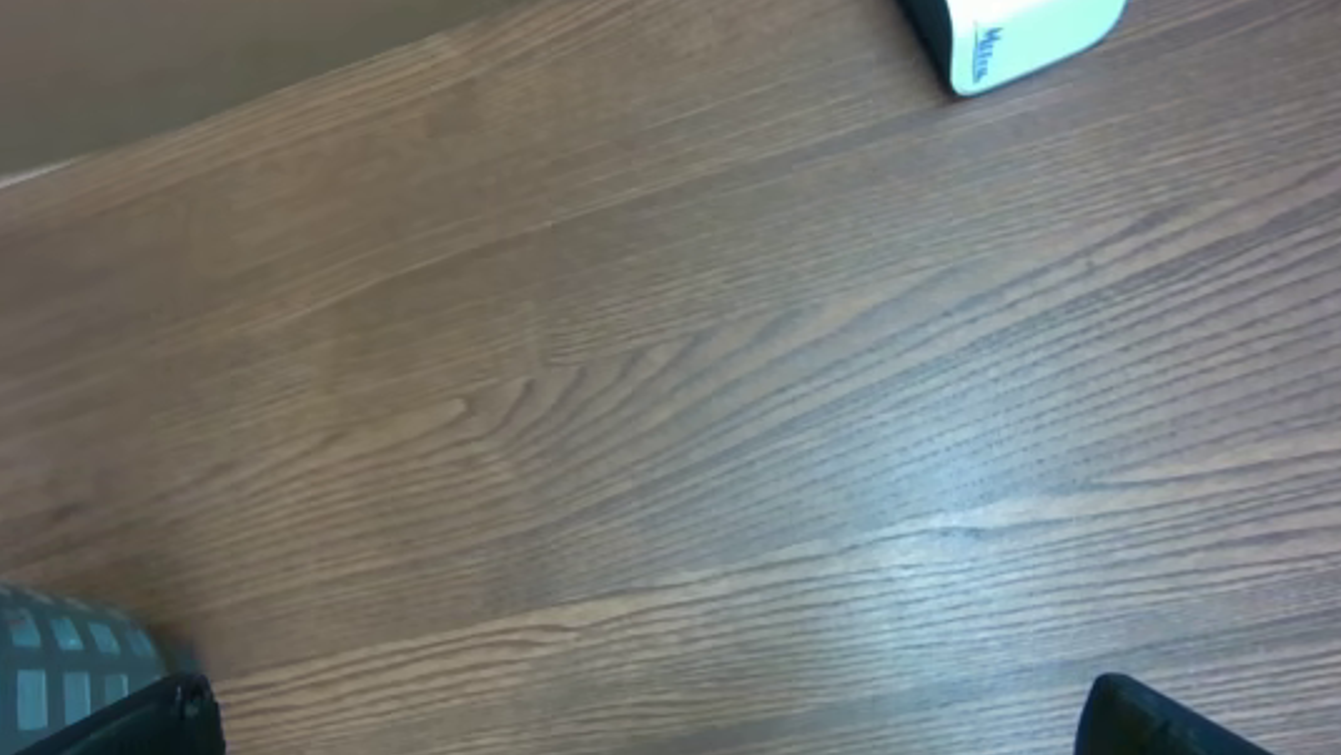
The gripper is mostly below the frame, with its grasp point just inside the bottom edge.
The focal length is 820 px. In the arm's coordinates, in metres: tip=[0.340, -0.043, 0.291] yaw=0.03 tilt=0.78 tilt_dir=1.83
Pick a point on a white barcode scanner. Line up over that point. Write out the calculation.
White barcode scanner: at (1001, 26)
Spot straight below the gripper: (770, 693)
Offset right in the image ≈ 0.125 m
Offset up in the image ≈ 0.308 m
Image right, in the arm's axes = (cos(yaw), sin(yaw)) = (cos(0.03), sin(0.03)) = (1.000, 0.030)
Image up, in the arm's axes = (-sin(yaw), cos(yaw)) = (-0.030, 1.000)
Move = offset right × image right + offset up × image up = 0.125 × (1.000, 0.030) + 0.308 × (-0.030, 1.000) = (0.116, 0.312) m
Goal = tip + move = (0.340, -0.043) + (0.116, 0.312) = (0.456, 0.269) m
Distance to move = √(0.116² + 0.312²) = 0.333 m
Lined up already (within 0.02 m)? 0.333 ≥ 0.02, so no
